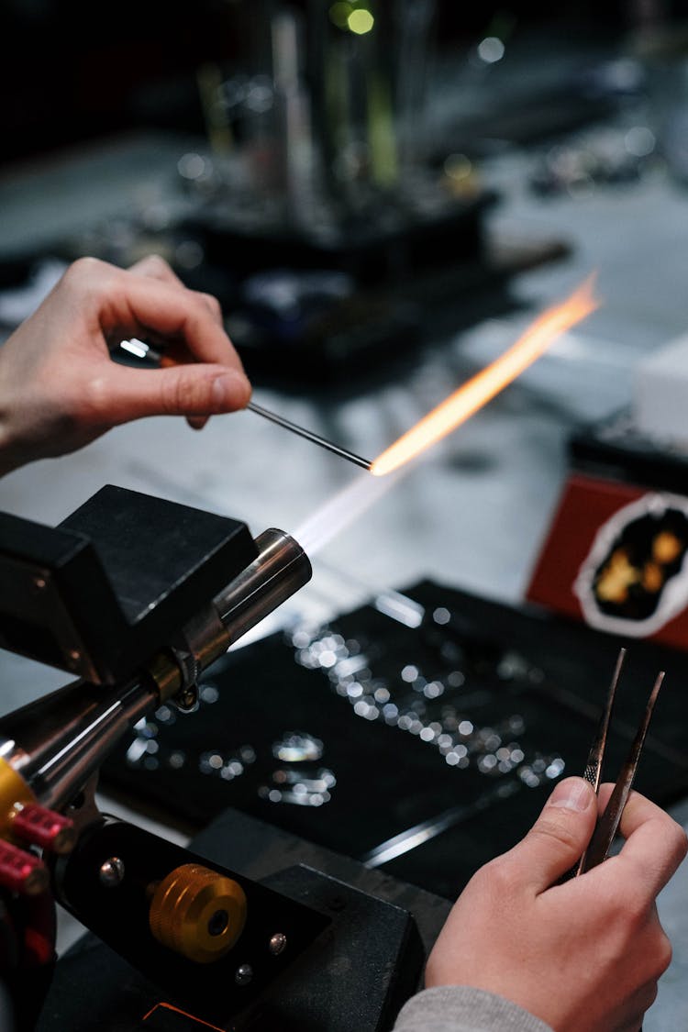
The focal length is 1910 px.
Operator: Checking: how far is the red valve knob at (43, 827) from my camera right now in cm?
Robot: The camera is 70.0 centimeters from the red valve knob at (43, 827).
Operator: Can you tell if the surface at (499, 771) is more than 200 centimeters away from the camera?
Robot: no
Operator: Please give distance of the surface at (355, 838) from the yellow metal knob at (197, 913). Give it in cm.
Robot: About 24.0 centimeters apart.
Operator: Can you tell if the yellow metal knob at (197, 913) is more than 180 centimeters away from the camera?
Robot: no
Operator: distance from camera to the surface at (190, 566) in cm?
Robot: I'd say 73.9 centimeters.
